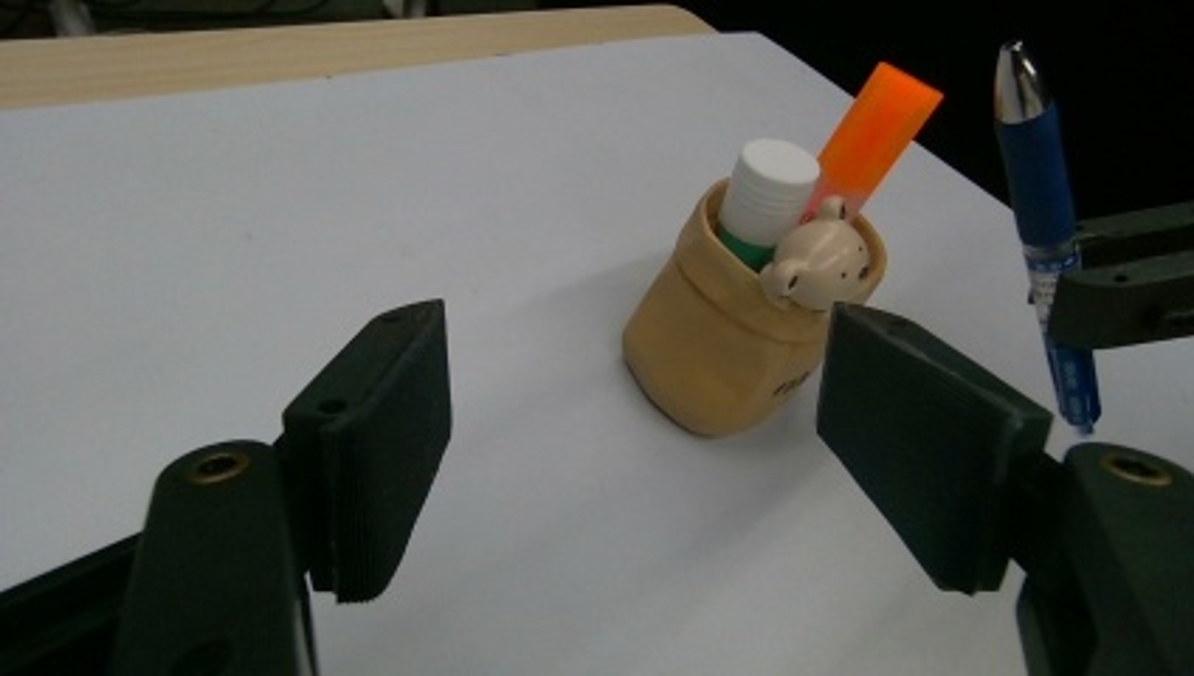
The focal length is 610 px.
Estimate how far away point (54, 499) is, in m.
0.172
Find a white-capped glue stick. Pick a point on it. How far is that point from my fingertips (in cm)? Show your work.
Where the fingertips would meet: at (652, 373), depth: about 11.2 cm
White-capped glue stick: at (761, 192), depth: about 18.9 cm
Forward = object depth - fingertip depth = 18.9 - 11.2 = 7.7 cm
Right of the fingertips: about 4.1 cm
Down from the fingertips: about -5.1 cm
Total distance = sqrt(forward^2 + right^2 + down^2) = sqrt(7.7^2 + 4.1^2 + (-5.1)^2) = 10.1 cm
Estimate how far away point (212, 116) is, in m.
0.294
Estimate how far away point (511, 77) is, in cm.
38.7
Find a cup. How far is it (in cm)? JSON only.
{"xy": [733, 350], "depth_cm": 21.2}
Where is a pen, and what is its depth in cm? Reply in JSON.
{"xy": [1046, 229], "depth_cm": 15.0}
